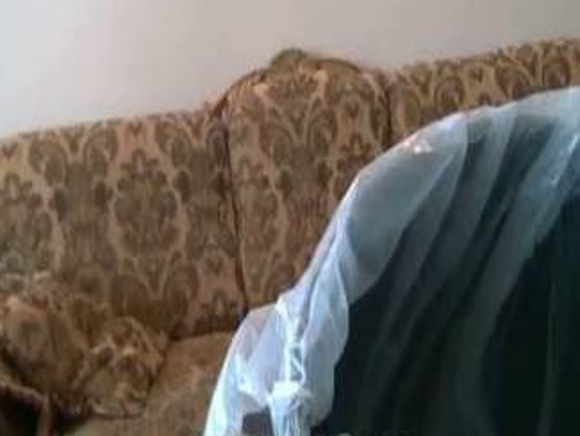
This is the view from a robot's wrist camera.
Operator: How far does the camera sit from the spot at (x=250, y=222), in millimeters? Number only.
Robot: 1776
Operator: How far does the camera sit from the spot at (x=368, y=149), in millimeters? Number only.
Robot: 1858
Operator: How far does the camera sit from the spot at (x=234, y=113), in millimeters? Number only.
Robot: 1816
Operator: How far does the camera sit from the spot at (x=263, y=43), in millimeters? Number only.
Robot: 2056
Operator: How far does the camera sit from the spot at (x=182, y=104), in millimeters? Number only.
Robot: 2015
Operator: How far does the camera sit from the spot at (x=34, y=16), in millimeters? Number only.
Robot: 1887
